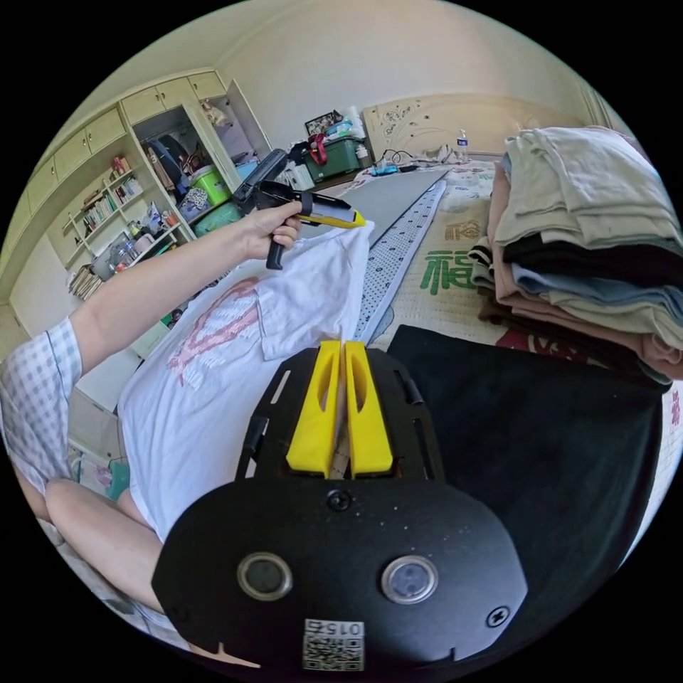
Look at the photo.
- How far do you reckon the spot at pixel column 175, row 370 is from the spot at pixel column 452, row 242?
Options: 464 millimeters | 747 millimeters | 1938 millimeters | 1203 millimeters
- 747 millimeters
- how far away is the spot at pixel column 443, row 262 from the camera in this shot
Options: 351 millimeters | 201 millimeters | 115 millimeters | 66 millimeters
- 351 millimeters
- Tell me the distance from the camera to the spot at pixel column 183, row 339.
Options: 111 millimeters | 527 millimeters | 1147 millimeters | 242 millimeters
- 527 millimeters
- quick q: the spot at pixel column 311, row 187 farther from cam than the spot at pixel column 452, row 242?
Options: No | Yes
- Yes
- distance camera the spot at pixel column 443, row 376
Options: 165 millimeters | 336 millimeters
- 165 millimeters
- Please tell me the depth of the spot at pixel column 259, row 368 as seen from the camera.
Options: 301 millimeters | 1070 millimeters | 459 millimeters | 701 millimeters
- 301 millimeters
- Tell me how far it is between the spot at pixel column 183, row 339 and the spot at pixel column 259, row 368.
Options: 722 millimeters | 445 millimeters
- 445 millimeters
